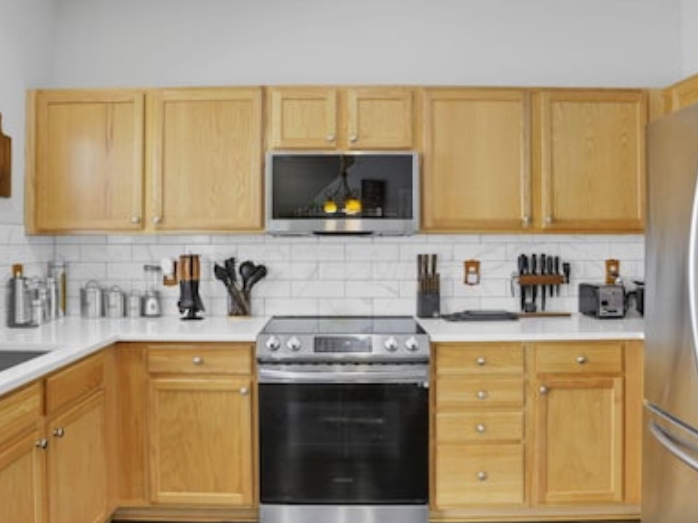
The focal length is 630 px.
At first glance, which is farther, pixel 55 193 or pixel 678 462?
pixel 55 193

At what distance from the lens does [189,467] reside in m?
2.82

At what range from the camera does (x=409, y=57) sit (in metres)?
3.45

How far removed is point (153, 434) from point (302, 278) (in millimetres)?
1129

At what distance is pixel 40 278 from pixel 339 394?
1674 millimetres

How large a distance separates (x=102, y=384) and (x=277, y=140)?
1400 mm

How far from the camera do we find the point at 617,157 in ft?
10.5

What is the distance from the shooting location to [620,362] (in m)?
2.90

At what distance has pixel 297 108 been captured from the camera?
313 cm

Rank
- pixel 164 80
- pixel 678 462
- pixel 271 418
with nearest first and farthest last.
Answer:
pixel 678 462
pixel 271 418
pixel 164 80

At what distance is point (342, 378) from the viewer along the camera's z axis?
2738 mm

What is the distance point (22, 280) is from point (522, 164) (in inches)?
98.0

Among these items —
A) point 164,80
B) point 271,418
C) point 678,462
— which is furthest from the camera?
point 164,80

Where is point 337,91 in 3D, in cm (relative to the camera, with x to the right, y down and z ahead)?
(-6, -84, 313)

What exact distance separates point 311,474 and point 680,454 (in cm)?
146

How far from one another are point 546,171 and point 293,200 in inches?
50.1

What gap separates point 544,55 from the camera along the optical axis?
348 cm

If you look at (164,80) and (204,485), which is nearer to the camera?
(204,485)

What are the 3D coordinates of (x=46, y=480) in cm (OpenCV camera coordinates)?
(-103, 75, 212)

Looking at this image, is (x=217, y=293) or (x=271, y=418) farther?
(x=217, y=293)

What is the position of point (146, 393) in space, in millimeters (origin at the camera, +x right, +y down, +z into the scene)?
(-914, 594, 2811)

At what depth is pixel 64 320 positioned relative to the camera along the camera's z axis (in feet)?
10.5

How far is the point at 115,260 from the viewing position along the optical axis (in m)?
3.44
